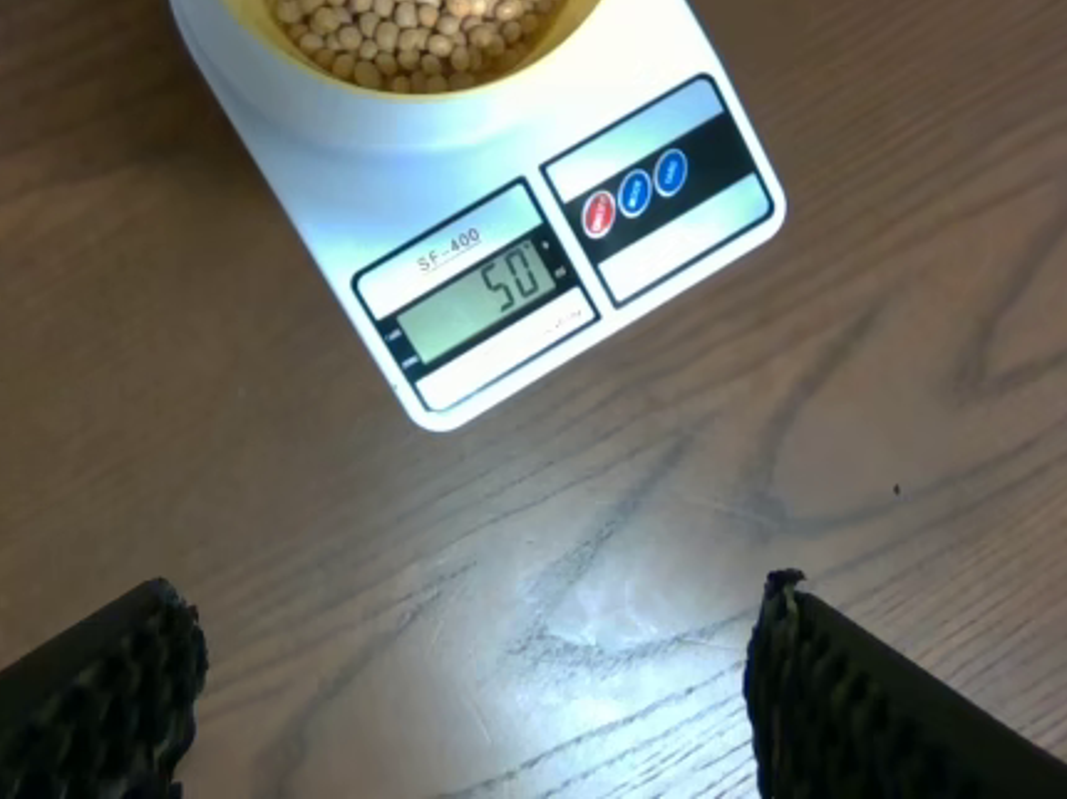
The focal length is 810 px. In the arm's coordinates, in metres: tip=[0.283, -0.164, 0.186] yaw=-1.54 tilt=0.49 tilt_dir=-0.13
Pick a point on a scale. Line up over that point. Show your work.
Scale: pixel (517, 207)
Spot straight below the gripper: (433, 462)
Offset right in the image ≈ 0.027 m
Offset up in the image ≈ 0.087 m
Image right, in the arm's axes = (cos(yaw), sin(yaw)) = (cos(-1.54), sin(-1.54)) = (0.031, -1.000)
Image up, in the arm's axes = (-sin(yaw), cos(yaw)) = (1.000, 0.031)
Move = offset right * image right + offset up * image up = 0.027 * (0.031, -1.000) + 0.087 * (1.000, 0.031) = (0.088, -0.024) m
Target = tip + move = (0.283, -0.164) + (0.088, -0.024) = (0.371, -0.188) m
Length of the move = sqrt(0.088^2 + (-0.024)^2) = 0.091 m
Lined up before the move (within 0.02 m)? 0.091 >= 0.02, so no
